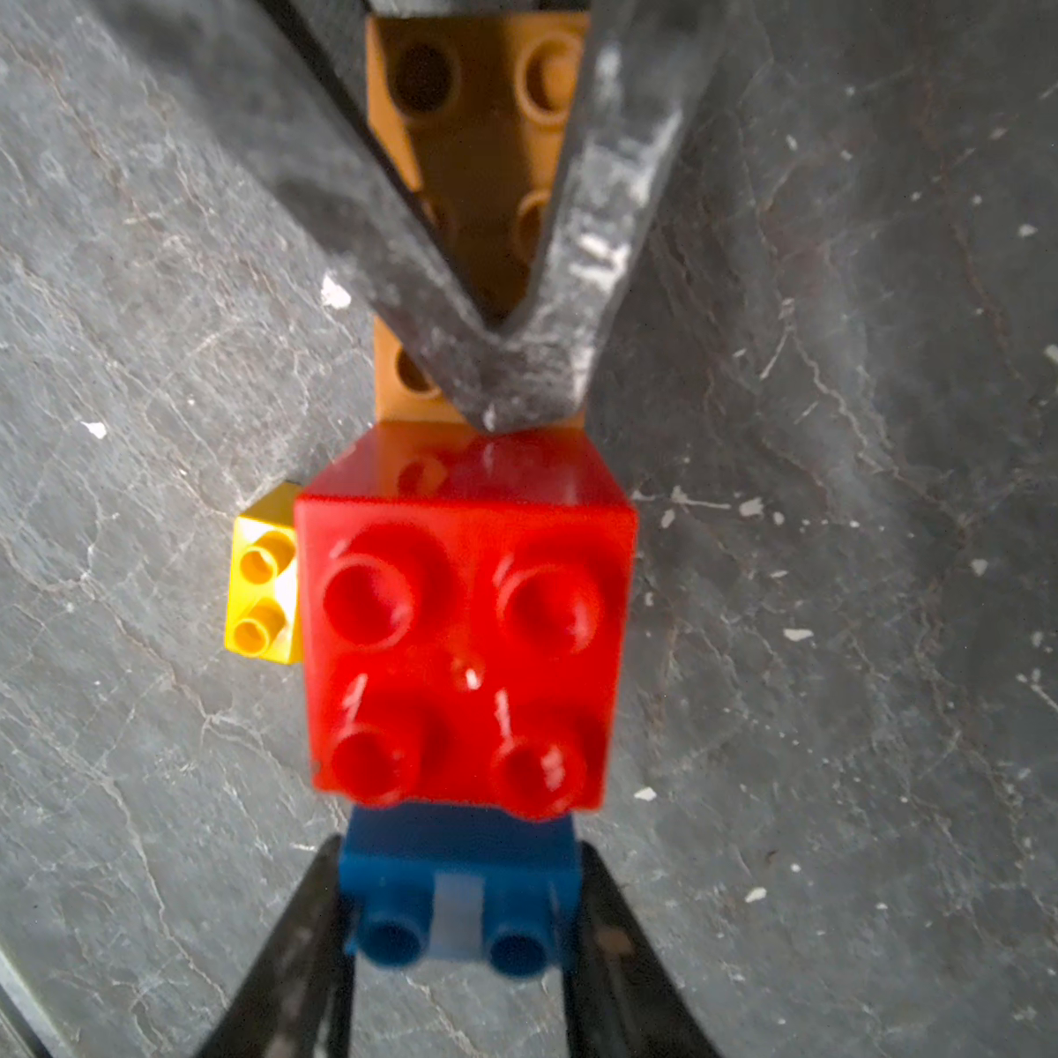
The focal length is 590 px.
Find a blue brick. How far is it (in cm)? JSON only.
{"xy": [460, 883], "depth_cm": 8.0}
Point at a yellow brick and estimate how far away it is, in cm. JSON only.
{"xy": [261, 629], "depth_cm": 13.6}
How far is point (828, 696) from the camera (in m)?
0.163
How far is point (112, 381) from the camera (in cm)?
15.1
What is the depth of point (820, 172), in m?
0.126
